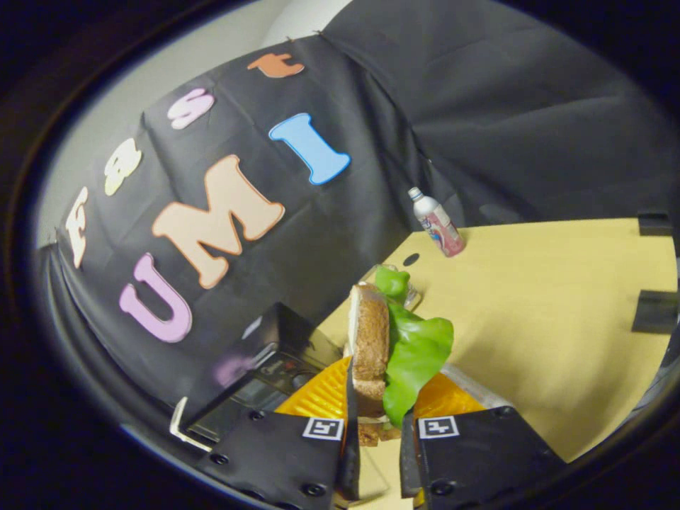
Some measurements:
how far the toaster oven at (263, 368) from the small plastic bottle at (438, 223)
(in cm)
44.6
Looking at this photo, what's the depth of the sandwich at (384, 347) in cm?
9.9
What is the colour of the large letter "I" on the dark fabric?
Blue
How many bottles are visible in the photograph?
One bottle
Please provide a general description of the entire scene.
A gripper with two ribbed orange fingers is positioned at a piece of bread with green leaves above a pale yellow table. A bottle stands farther back on the table, and a black appliance is to the left. Behind them hangs dark fabric decorated with colourful cut-out letters.
